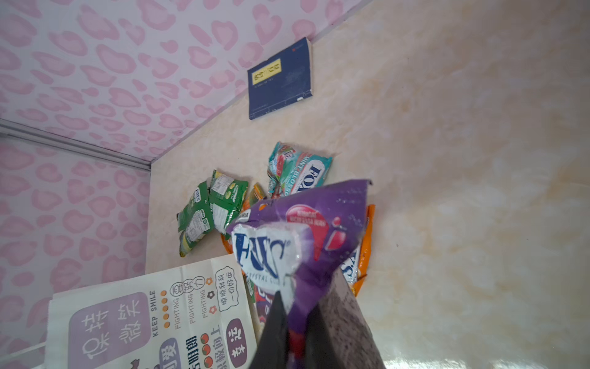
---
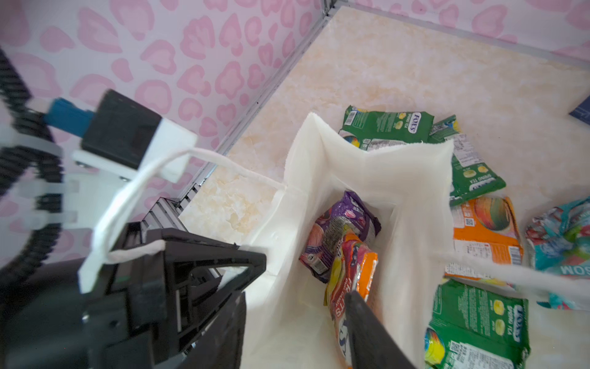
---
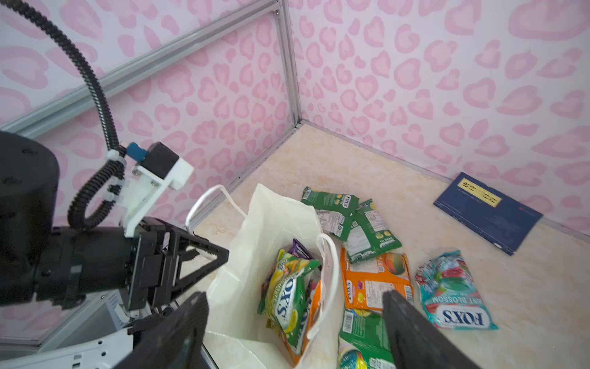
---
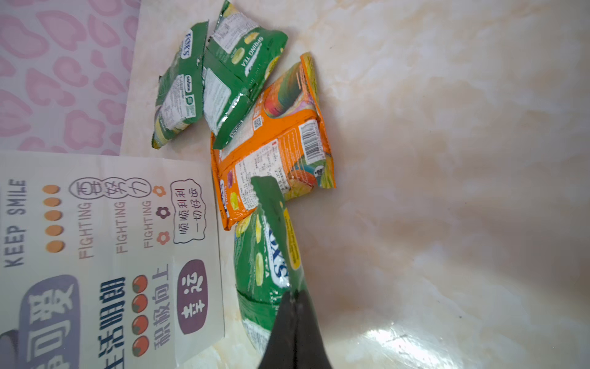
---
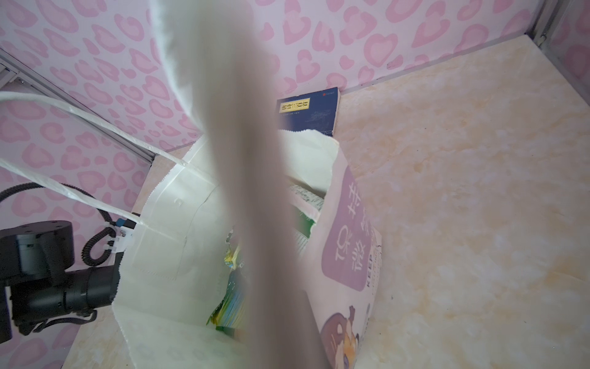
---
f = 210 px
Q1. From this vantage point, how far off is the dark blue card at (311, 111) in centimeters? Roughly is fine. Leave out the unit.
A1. 54

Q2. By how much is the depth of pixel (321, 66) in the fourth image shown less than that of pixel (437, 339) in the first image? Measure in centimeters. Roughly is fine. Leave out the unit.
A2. 7

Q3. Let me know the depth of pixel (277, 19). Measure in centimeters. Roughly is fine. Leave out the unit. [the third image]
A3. 65

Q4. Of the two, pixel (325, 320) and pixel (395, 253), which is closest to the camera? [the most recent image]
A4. pixel (325, 320)

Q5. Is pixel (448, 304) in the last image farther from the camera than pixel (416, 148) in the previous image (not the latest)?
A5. Yep

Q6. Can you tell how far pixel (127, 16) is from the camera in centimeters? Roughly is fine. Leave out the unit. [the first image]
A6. 41

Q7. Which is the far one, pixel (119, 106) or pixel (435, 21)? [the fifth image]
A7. pixel (119, 106)

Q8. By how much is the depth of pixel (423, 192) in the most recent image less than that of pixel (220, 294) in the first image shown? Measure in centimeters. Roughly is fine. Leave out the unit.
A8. 6

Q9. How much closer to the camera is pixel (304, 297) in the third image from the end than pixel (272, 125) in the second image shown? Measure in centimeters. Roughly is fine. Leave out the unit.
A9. 18

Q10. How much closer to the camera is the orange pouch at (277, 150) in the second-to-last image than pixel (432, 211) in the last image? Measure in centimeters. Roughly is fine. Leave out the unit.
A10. 15

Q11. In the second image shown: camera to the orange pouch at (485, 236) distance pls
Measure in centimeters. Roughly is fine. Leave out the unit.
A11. 31

